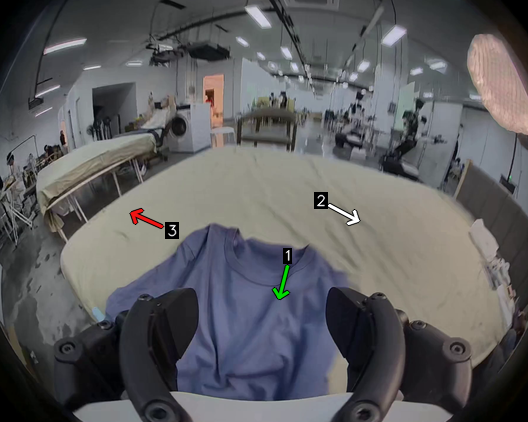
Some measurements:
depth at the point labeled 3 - 415mm.
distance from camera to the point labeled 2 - 442mm.
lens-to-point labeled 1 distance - 244mm.
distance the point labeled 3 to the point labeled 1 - 482mm.
